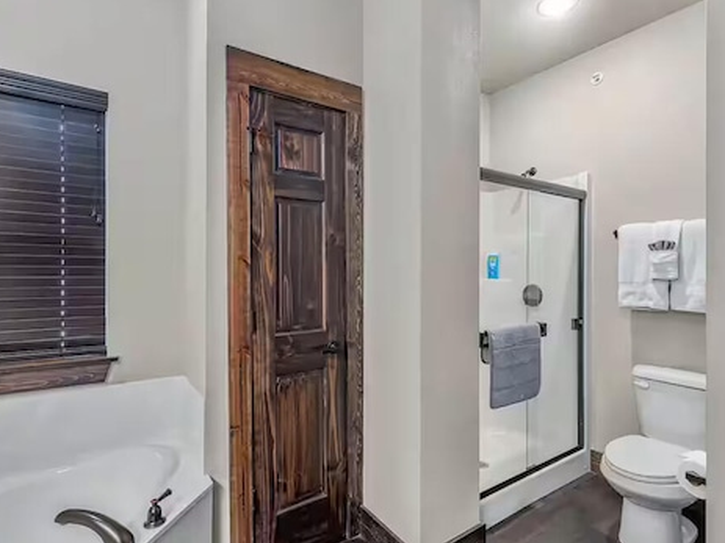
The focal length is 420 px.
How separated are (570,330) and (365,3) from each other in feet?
7.06

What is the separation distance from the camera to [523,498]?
2.18 metres

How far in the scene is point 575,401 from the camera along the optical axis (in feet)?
8.44

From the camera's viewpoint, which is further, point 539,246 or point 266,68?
point 539,246

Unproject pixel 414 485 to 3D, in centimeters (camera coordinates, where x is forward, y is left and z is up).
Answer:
(169, -21, -87)

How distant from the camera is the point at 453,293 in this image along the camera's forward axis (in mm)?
1772

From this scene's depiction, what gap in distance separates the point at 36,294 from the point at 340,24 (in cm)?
176

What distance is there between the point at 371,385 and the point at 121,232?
133cm

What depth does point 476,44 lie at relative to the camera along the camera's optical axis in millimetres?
1860

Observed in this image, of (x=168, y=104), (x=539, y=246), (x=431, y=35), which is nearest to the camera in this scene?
(x=431, y=35)

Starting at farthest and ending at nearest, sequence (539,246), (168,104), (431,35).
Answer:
(539,246)
(168,104)
(431,35)

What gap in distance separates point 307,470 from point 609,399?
1.83 meters

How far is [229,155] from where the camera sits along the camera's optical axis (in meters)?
1.69

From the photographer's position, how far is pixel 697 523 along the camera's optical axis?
78.8 inches

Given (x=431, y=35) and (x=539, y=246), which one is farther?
(x=539, y=246)

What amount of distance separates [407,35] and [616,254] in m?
1.76

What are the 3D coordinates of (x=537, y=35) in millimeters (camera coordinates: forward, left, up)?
(2432, -1022, 1372)

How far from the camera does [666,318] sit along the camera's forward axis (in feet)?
7.35

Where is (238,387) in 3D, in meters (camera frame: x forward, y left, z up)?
(1.71, 0.49, -0.47)

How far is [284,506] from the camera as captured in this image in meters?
1.83

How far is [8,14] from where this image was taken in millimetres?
1694

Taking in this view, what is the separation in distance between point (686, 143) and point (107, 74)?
2.83 m

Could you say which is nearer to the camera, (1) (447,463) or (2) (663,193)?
(1) (447,463)
